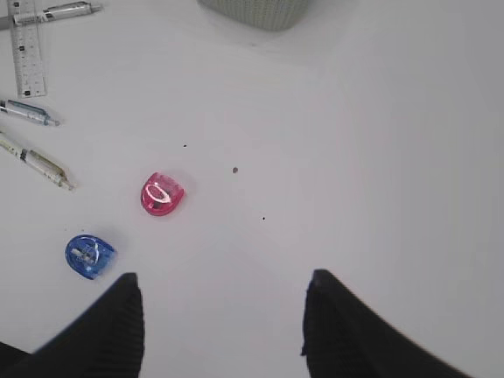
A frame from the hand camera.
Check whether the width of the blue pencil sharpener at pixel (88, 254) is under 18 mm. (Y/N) N
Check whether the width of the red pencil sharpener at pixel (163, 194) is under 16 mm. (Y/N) N
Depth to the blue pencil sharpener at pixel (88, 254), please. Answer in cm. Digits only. 40.8
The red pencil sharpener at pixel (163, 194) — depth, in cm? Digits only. 42.0
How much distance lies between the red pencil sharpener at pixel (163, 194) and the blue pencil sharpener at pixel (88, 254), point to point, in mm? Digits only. 89
